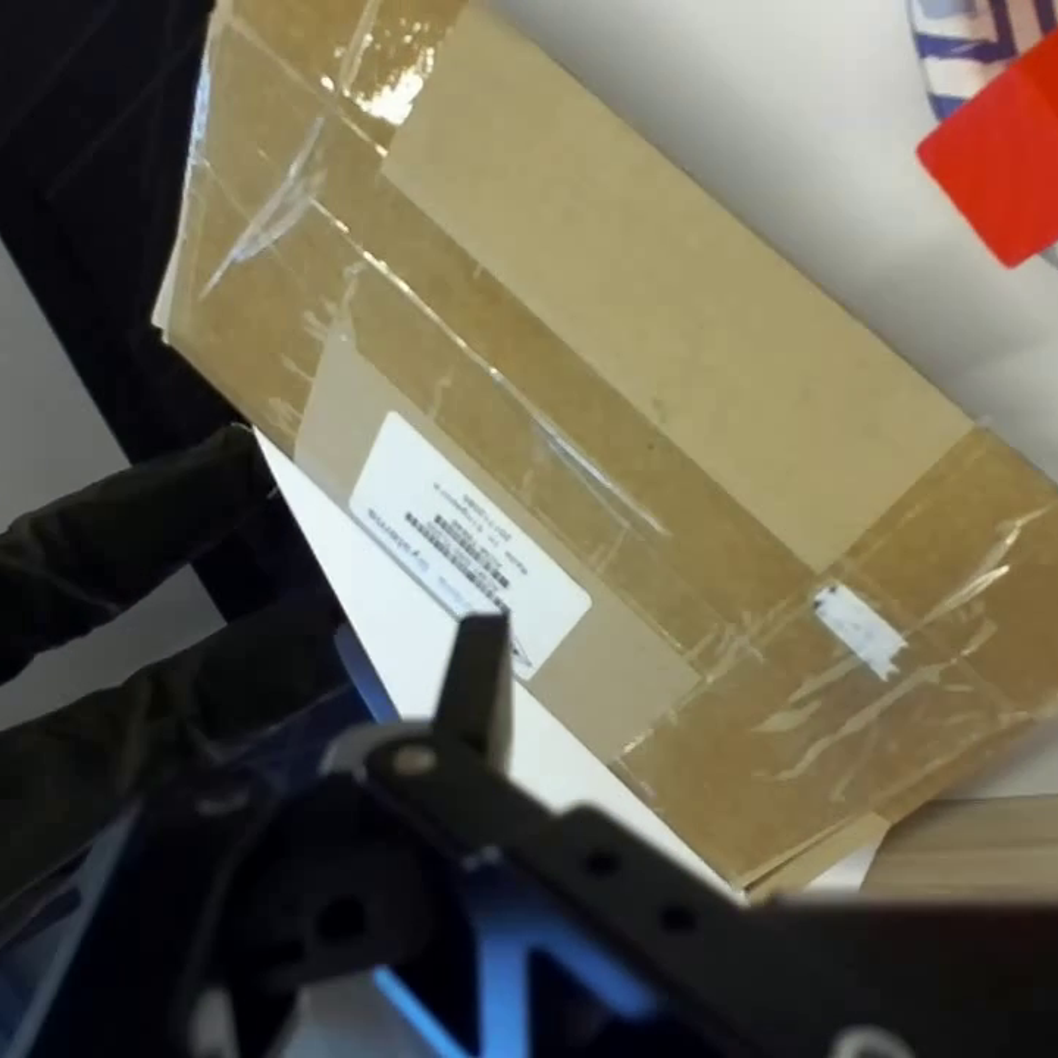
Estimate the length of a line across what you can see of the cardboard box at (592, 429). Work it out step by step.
Real span ≈ 24.6 cm
Endpoints: (200, 99), (982, 758)
Apparent span = sqrt((982 - 200)^2 + (758 - 99)^2) = 1023 px
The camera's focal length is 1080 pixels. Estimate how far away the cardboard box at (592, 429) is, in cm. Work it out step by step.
Distance = focal length * real span / apparent span = 1080 * 24.6 / 1023 = 26.0 cm
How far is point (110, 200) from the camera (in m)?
1.535
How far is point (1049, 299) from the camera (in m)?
0.253
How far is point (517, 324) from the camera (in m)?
0.251
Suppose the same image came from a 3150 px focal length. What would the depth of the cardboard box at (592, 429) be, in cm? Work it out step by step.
Distance = focal length * real span / apparent span = 3150 * 24.6 / 1023 = 75.7 cm
